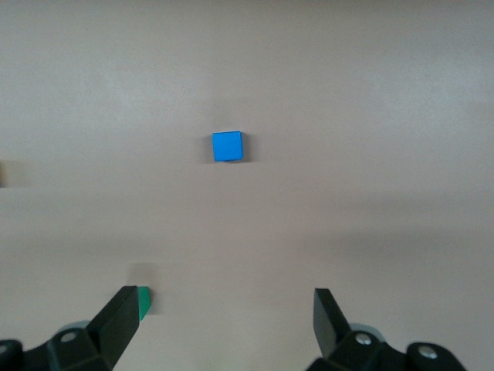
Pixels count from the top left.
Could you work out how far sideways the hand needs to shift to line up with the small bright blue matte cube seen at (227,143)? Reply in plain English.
From here, 2.3 cm to the left.
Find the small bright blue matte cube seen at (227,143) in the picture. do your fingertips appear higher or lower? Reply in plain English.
In the picture, the fingertips appear lower than the small bright blue matte cube seen at (227,143).
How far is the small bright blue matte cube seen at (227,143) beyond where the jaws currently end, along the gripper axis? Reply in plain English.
36.9 cm more.
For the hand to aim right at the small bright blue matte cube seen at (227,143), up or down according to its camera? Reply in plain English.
Looks like up.
